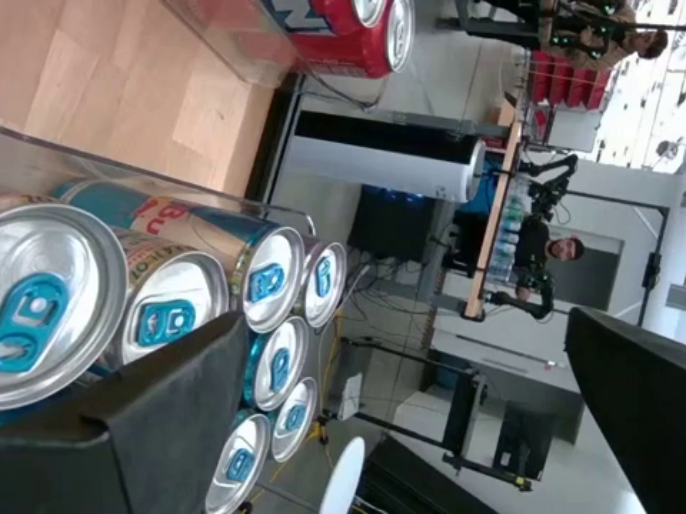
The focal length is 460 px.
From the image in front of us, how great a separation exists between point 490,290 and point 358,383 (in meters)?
1.107

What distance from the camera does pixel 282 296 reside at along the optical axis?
0.765 feet

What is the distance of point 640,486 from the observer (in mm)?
81

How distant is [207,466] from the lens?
0.087 m

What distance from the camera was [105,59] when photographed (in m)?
0.269

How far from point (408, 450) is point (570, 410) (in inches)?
61.61

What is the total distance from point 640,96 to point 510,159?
7.287 ft

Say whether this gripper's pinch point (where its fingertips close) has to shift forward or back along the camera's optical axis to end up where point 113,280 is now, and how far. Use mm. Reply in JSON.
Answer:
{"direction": "forward", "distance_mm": 28}

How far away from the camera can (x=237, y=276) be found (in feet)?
0.653

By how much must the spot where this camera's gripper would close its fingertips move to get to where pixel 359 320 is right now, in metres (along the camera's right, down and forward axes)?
(0.104, 0.423, 3.134)

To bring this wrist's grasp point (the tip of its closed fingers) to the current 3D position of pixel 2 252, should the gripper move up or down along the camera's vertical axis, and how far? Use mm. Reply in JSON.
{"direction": "up", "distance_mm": 19}

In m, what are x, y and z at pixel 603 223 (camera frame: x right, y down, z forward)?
(2.110, -0.272, 3.659)

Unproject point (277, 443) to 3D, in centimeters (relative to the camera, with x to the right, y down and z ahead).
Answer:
(-3.8, 11.0, 27.6)

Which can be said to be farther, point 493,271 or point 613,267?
point 613,267

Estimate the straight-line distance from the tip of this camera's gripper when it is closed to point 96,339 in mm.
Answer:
90

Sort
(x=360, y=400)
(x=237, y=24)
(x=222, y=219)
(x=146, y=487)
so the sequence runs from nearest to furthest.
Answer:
1. (x=146, y=487)
2. (x=222, y=219)
3. (x=237, y=24)
4. (x=360, y=400)

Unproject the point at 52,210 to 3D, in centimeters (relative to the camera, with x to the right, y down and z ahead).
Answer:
(-7.2, -1.1, 11.7)

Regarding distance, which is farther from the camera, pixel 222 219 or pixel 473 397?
pixel 473 397

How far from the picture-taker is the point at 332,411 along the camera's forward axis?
3082mm

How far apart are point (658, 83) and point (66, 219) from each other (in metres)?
5.242

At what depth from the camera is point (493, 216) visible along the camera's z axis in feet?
9.835

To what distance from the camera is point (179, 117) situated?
331 mm

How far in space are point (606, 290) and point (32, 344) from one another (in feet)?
13.682

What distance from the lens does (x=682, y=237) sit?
3.602 m

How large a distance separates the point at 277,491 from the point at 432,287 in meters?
1.593

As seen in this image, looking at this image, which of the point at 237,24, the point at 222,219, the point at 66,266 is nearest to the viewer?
the point at 66,266
